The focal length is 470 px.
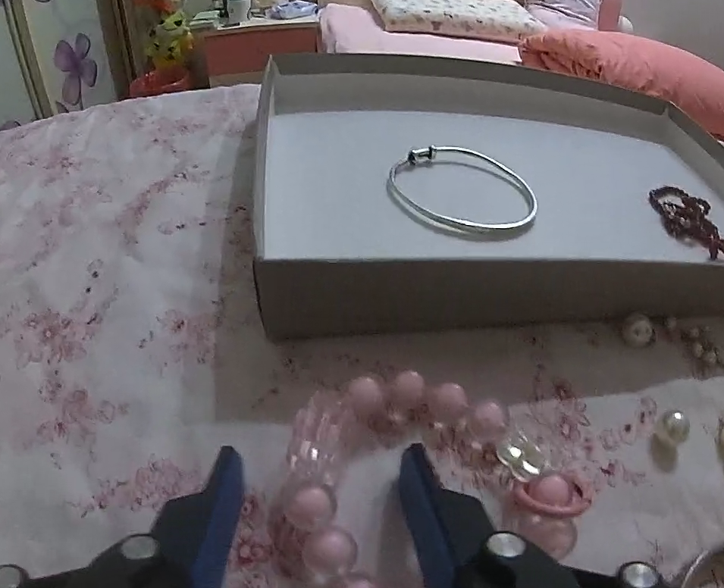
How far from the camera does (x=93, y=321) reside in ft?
0.50

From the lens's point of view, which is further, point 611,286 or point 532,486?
point 611,286

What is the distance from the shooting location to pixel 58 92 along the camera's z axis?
118.9 cm

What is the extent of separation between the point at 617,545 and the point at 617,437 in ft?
0.12

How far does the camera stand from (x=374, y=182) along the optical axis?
220mm

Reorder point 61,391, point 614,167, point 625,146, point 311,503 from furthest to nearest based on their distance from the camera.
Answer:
point 625,146, point 614,167, point 61,391, point 311,503

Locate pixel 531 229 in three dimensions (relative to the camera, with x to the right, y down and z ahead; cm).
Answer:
(7.8, -3.1, 20.4)

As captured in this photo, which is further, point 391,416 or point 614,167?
point 614,167

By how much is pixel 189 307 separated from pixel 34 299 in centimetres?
7.4

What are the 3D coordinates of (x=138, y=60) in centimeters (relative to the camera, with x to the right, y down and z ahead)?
(-94.3, -106.0, 169.3)

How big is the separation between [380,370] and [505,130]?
0.669 ft

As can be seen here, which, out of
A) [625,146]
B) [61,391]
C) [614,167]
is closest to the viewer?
[61,391]

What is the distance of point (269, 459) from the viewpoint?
0.402 ft

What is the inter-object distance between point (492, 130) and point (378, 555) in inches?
9.94

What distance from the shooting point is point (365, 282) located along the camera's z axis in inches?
5.35

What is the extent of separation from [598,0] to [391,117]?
2233 millimetres

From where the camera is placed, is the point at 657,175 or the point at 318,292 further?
the point at 657,175

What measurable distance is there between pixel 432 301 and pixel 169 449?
0.301 feet

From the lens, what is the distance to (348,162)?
9.13 inches

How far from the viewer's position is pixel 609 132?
1.001 ft

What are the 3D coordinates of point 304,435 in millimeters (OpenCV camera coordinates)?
(-16, 40, 127)

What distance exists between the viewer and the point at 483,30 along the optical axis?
1491 millimetres

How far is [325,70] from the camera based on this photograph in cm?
27.7
